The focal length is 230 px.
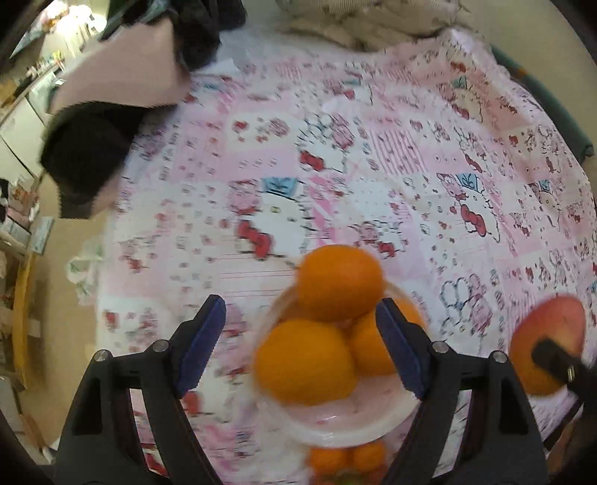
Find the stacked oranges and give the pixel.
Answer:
(338, 284)

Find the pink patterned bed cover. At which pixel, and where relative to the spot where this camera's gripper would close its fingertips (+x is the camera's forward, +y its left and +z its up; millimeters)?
(410, 157), offset (212, -189, 174)

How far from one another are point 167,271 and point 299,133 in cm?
29.2

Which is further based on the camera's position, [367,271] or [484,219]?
[484,219]

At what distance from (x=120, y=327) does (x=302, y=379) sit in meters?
0.239

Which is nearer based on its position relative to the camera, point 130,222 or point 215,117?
point 130,222

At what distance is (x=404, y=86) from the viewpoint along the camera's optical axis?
1.512ft

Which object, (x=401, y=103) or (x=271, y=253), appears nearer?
(x=271, y=253)

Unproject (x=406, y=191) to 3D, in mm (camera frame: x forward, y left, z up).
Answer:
(317, -162, 71)

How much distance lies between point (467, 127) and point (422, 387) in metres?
0.595

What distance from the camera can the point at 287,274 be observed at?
262mm

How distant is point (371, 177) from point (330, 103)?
188 mm

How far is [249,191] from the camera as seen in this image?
308mm

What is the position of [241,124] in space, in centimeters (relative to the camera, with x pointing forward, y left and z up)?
(35.5, 10.1, 19.8)

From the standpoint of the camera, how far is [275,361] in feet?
0.539

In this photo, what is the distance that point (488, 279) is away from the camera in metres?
0.250

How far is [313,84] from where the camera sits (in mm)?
440

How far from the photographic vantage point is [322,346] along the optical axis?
169 millimetres

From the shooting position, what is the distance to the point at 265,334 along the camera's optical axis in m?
0.217

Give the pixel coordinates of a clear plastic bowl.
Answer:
[336,425]
